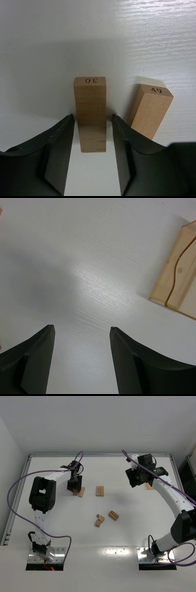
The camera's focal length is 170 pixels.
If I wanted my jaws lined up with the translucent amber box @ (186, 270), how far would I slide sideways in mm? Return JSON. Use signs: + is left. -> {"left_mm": -209}
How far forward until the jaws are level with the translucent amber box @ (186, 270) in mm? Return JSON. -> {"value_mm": 191}
